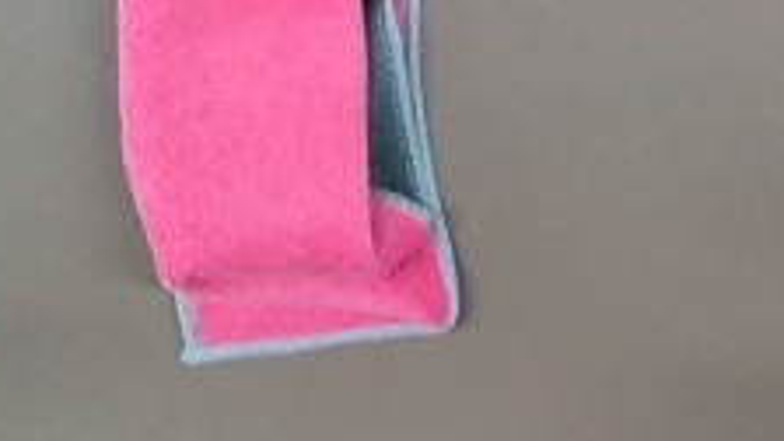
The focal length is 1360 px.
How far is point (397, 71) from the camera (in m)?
0.47
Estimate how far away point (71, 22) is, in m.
0.48
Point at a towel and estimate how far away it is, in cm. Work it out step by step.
Location: (274, 103)
Endpoints: (119, 71), (419, 43)
Apparent size = √((419 − 119)² + (71 − 43)²) = 301 px
True size ≈ 10.2 cm
Depth = focal length × true size ÷ apparent size = 1360 × 10.2 ÷ 301 = 46.1 cm
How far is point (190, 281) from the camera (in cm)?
46.4
